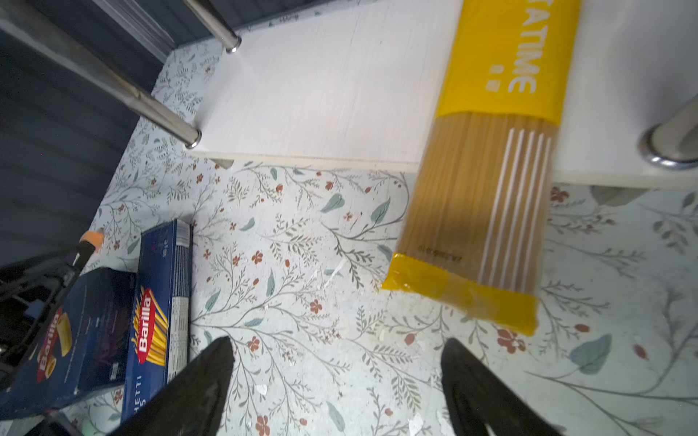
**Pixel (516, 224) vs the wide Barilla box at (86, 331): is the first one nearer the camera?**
yes

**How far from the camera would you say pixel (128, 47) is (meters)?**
about 0.601 meters

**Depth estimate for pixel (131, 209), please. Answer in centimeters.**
about 47.1 centimeters

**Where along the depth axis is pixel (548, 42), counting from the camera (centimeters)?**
about 17.0 centimeters

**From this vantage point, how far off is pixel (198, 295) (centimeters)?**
about 34.2 centimeters

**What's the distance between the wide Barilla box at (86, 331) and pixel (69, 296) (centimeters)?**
about 8.4 centimeters

